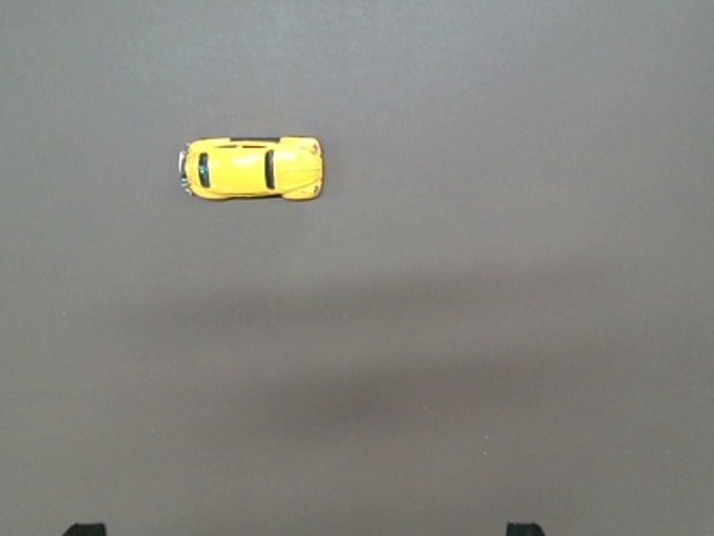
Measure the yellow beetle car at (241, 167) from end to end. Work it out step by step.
True size ≈ 11.0 cm
Endpoints: (180, 167), (323, 167)
Apparent size = 323 - 180 = 143 px
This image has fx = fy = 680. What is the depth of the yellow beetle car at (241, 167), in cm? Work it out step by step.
Depth = focal length · true size / apparent size = 680 · 11.0 / 143 = 52.3 cm
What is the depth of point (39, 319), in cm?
56.3
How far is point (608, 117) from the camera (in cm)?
52.0
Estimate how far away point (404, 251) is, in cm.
54.7
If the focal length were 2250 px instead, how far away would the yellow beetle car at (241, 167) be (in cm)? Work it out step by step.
Depth = focal length · true size / apparent size = 2250 · 11.0 / 143 = 173.1 cm
